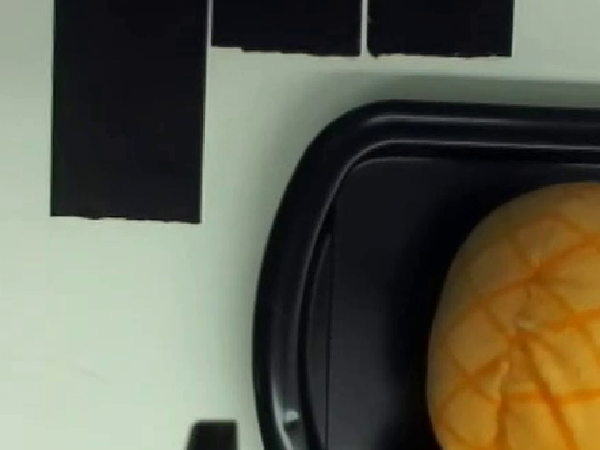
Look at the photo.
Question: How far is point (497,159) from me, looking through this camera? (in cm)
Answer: around 33.3 centimetres

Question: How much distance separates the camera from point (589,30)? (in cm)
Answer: around 34.5 centimetres

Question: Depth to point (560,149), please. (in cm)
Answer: around 31.7 centimetres

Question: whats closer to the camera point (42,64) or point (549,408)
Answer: point (549,408)

